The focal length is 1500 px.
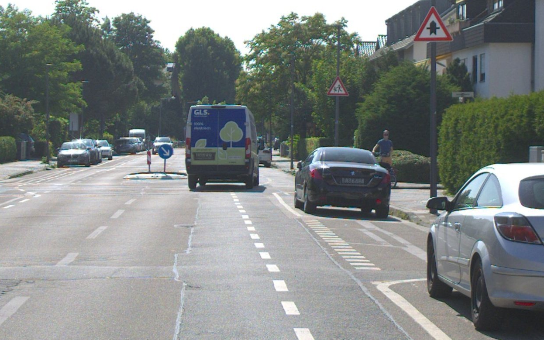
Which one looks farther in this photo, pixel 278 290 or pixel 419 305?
pixel 278 290

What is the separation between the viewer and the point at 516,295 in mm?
11803

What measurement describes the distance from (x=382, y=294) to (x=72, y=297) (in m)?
3.06

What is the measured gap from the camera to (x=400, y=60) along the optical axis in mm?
76189

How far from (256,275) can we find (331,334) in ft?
15.3

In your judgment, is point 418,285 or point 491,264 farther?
point 418,285

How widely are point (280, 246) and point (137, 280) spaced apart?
5.26 metres

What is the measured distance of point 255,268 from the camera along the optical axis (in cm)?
1695

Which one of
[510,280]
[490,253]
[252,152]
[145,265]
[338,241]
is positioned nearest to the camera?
[510,280]

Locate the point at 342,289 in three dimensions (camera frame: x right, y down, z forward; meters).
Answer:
(0.71, 1.20, 15.18)

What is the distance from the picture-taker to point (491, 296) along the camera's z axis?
12.3 m

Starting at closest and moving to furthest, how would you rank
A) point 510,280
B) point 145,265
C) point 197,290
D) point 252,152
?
point 510,280, point 197,290, point 145,265, point 252,152

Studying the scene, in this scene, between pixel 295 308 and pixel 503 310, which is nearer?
pixel 503 310

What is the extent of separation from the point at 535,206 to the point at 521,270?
1.94 feet

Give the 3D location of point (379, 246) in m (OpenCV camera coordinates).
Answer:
(1.51, 1.08, 21.24)

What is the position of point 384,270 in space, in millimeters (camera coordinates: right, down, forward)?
(1291, 1149, 17243)

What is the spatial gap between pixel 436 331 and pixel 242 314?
69.8 inches

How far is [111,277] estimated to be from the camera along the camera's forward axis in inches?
629

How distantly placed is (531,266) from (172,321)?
295cm

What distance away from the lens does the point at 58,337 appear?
440 inches

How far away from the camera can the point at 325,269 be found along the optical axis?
17.2 metres

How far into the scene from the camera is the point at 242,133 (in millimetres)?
45204

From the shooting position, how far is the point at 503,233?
12225 millimetres
